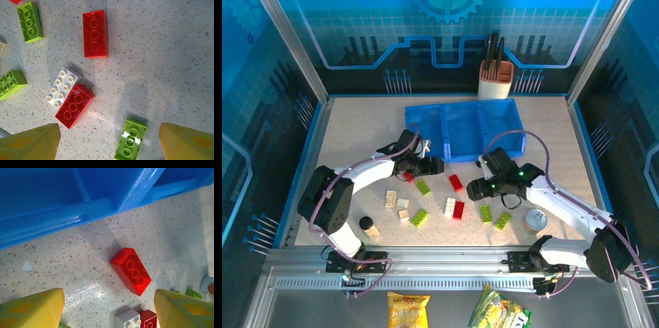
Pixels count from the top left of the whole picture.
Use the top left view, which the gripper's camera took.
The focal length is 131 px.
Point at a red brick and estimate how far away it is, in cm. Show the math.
Location: (95, 34)
Edge pixels: (94, 11), (96, 58)
Apparent size = √((96 - 94)² + (58 - 11)²) = 47 px
Actual size ≈ 6.6 cm
Distance = focal length · actual size / apparent size = 131 · 6.6 / 47 = 18.4 cm
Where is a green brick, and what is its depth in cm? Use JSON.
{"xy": [130, 139], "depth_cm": 18.6}
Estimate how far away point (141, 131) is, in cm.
18.6
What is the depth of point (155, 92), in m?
0.19
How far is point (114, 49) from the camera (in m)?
0.20
